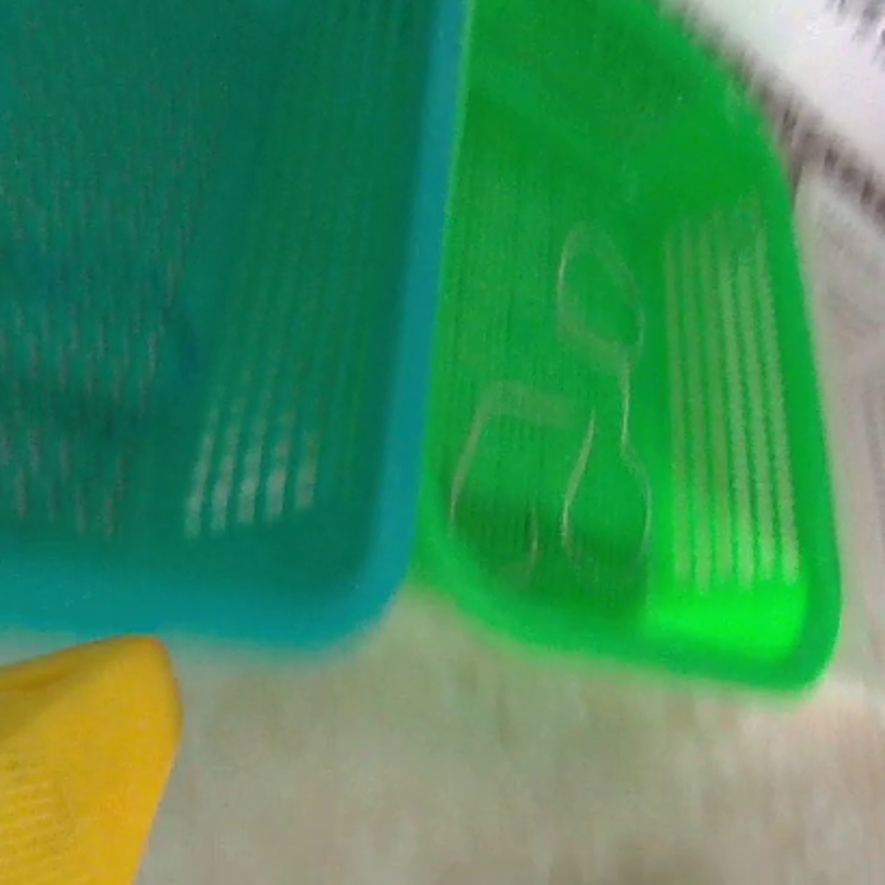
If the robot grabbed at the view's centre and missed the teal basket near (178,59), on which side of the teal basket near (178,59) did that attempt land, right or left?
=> Right
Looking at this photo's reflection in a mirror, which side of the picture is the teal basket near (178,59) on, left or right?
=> Right
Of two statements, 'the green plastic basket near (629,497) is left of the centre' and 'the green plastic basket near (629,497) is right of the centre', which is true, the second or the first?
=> The second
